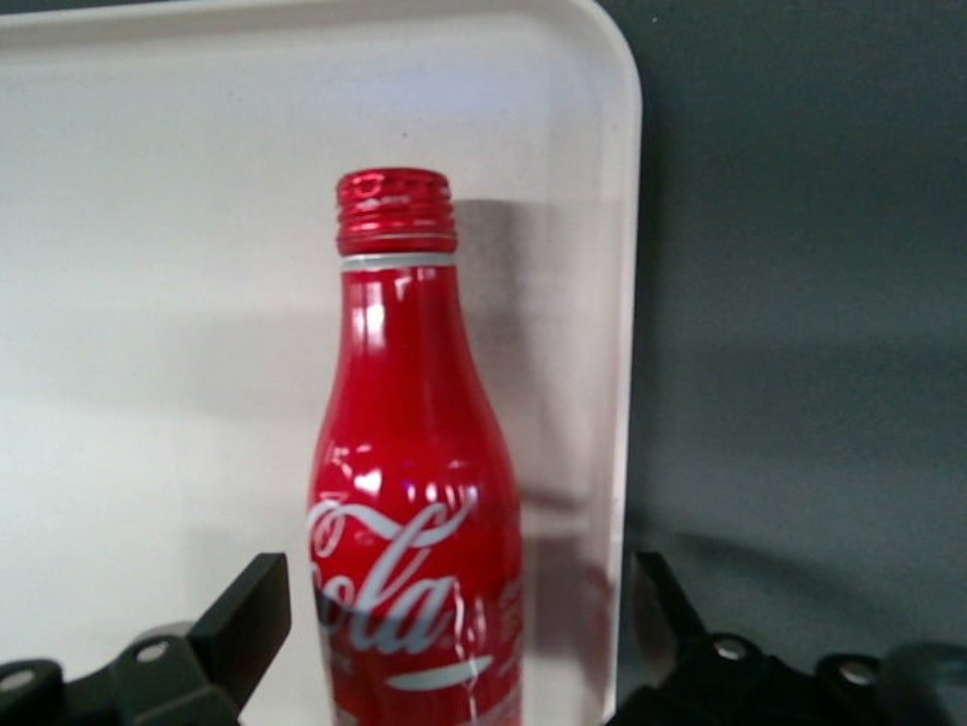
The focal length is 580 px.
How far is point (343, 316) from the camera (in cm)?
13.7
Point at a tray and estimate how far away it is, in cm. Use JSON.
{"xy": [179, 136], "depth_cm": 18.1}
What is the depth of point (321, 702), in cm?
18.9
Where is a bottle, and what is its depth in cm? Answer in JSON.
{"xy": [414, 502], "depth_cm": 12.2}
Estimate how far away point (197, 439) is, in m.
0.189
